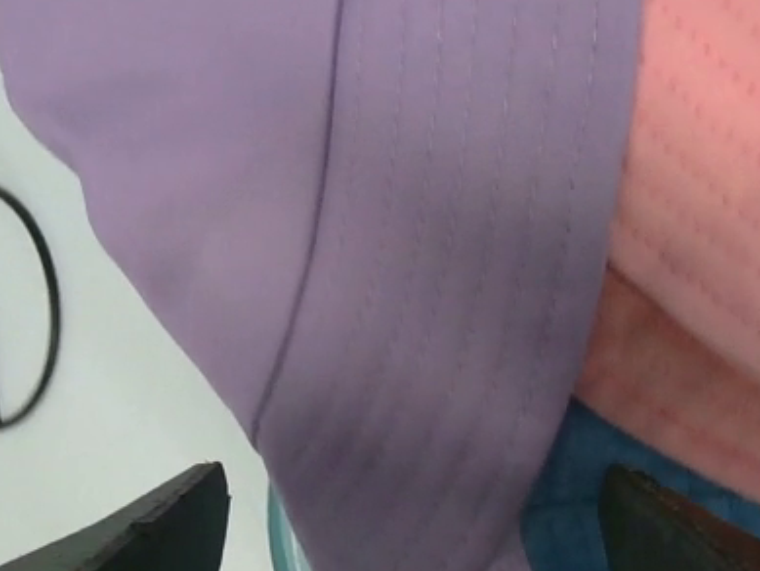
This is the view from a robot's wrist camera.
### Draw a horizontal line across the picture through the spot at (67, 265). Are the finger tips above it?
no

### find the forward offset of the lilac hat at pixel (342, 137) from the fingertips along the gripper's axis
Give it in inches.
1.6

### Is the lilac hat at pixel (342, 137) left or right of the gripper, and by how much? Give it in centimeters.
left: 1.2

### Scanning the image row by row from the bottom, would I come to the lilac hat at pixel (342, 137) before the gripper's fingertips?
no

